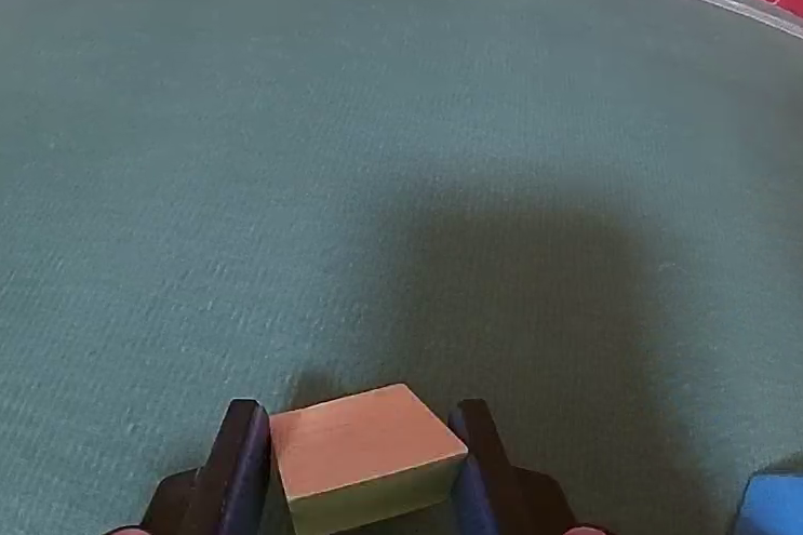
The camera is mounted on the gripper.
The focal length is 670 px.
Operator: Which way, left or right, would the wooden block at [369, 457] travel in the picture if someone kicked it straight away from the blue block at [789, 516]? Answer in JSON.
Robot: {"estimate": "left"}
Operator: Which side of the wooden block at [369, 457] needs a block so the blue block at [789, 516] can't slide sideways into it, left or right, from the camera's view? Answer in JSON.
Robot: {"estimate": "right"}
